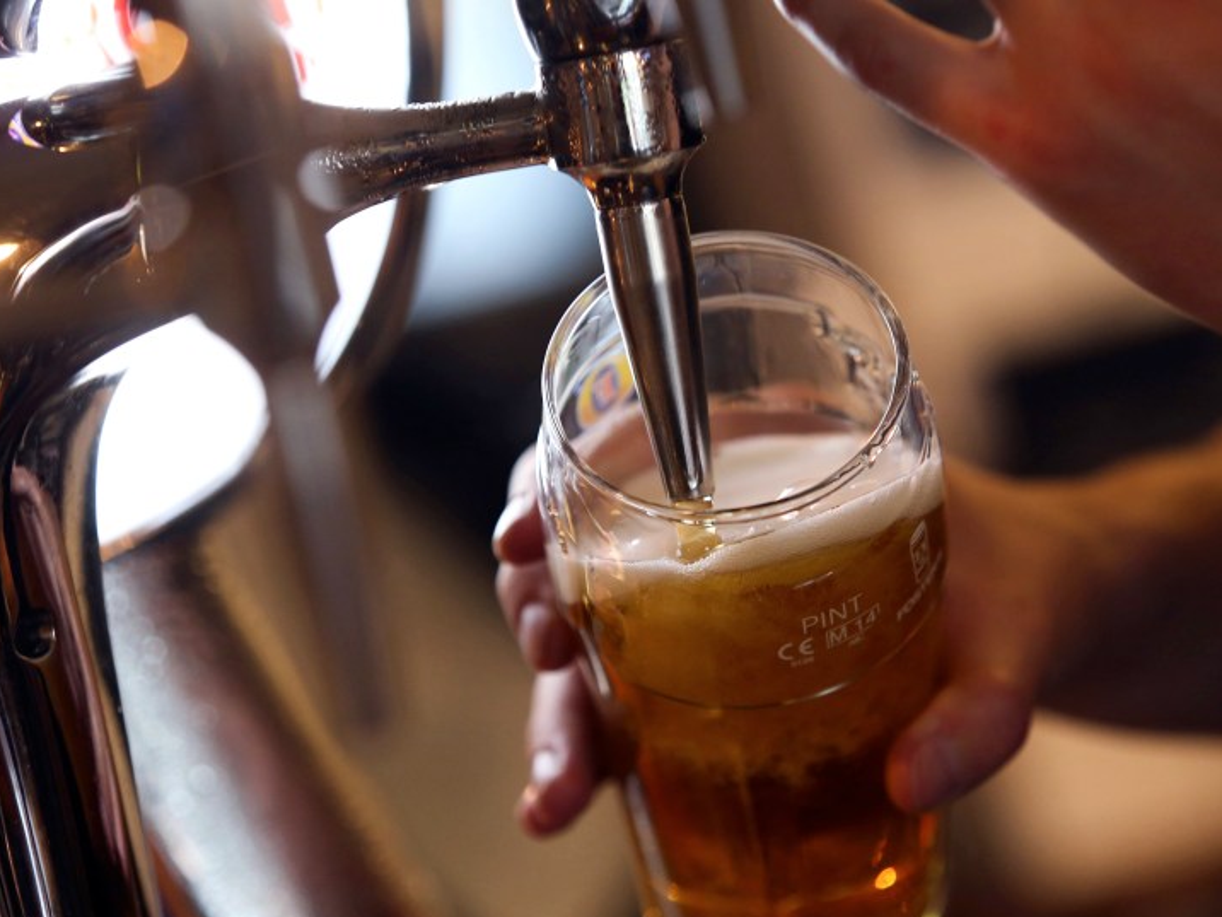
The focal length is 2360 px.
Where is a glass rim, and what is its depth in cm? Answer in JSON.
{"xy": [770, 504], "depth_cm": 47.7}
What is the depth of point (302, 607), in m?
0.64
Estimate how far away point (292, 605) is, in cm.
63.6
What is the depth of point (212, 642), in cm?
60.6
